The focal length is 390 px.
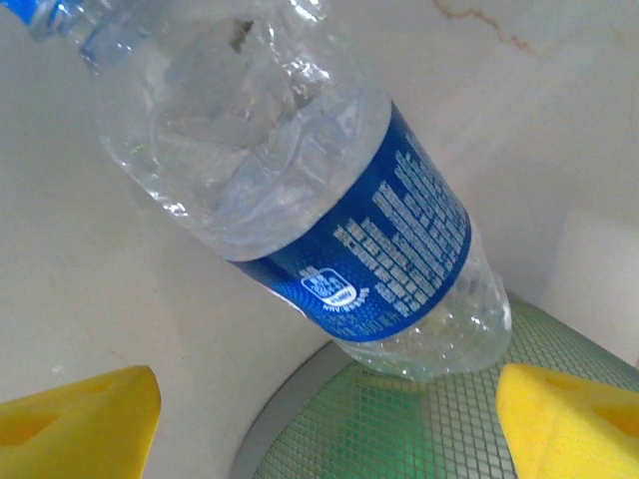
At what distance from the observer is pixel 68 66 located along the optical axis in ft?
0.305

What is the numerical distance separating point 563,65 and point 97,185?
0.178m

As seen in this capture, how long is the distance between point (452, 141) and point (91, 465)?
147mm

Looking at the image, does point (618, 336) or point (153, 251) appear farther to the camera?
point (618, 336)

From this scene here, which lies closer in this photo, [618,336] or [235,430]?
[235,430]

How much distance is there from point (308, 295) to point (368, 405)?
78mm

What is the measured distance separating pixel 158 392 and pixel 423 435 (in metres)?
0.087

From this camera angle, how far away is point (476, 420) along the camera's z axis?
12.9cm

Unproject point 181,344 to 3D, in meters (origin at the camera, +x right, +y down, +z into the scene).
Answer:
(-0.051, 0.039, 0.143)

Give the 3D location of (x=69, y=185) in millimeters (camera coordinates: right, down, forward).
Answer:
(-67, -14, 104)

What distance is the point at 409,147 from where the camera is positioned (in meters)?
0.086

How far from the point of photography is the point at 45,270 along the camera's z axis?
0.112 m

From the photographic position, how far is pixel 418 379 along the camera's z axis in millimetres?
141

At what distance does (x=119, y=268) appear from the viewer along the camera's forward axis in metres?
0.120

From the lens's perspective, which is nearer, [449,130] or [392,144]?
[392,144]

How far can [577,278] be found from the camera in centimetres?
24.4

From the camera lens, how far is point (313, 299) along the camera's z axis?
90 millimetres
